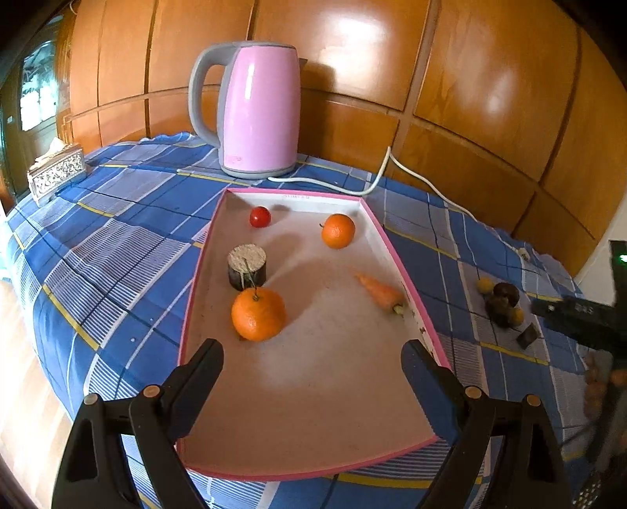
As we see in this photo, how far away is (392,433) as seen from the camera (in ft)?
0.454

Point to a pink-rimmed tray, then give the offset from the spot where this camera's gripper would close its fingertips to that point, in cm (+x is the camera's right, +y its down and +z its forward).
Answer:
(320, 365), offset (0.7, 3.6, 4.2)

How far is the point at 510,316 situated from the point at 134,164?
2.527 ft

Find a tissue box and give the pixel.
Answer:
[57,174]

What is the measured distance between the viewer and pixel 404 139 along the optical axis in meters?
0.440

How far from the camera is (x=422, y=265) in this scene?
296mm

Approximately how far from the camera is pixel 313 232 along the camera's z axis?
0.289 meters

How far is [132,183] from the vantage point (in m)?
0.348

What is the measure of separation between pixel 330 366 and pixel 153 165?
52.4cm

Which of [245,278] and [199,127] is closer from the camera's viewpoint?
[245,278]

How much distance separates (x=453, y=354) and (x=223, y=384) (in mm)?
211

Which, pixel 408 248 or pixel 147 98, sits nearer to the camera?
pixel 408 248

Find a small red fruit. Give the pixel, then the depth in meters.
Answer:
(260, 216), 0.268 meters

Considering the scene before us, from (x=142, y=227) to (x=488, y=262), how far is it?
1.800 feet

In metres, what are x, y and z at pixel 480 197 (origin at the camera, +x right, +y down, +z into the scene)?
(0.405, -0.179, 0.452)

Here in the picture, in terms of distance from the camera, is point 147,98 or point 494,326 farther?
point 147,98

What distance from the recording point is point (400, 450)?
0.112 metres

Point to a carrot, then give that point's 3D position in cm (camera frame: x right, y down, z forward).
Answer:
(382, 294), at (6.6, 2.0, 21.5)

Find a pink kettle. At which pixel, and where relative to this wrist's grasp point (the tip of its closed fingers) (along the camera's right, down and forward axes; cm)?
(259, 110), offset (-8.0, -28.5, 17.3)

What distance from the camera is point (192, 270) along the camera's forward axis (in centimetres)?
22.0

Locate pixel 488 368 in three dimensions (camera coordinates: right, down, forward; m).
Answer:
(0.190, 0.103, 0.192)

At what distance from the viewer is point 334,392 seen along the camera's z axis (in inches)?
6.23
